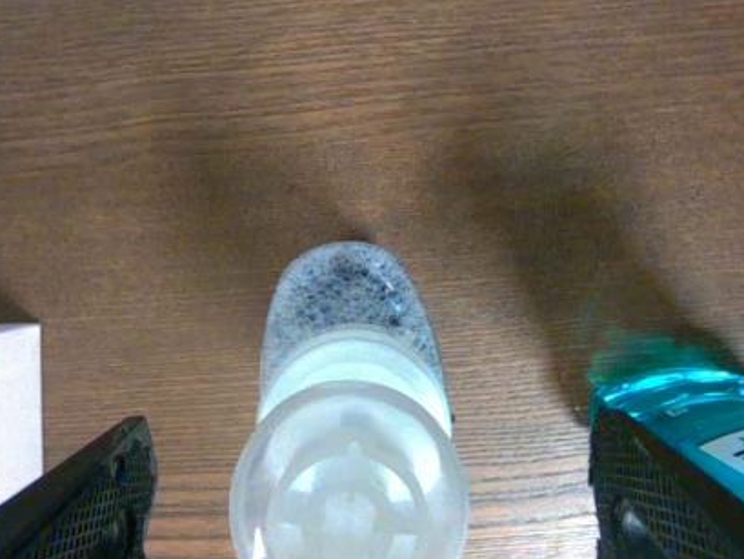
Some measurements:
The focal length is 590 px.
From the gripper, is the blue mouthwash bottle at (688,483) toward the left or right edge of the image?
(1) right
(2) left
(1) right
I need the blue mouthwash bottle at (688,483) at the white cap at (348,494). Do I move it left or right in the picture?
(1) right
(2) left
(2) left
